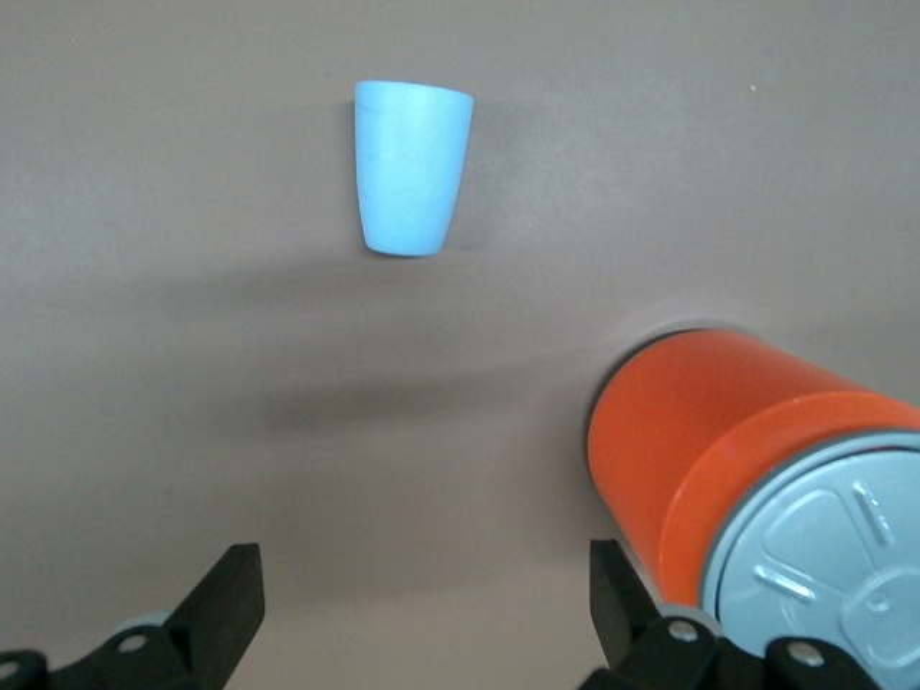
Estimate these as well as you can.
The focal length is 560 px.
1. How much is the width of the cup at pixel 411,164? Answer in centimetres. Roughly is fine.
7
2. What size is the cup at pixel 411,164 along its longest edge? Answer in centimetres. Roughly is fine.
11
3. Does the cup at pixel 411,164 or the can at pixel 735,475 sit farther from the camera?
cup
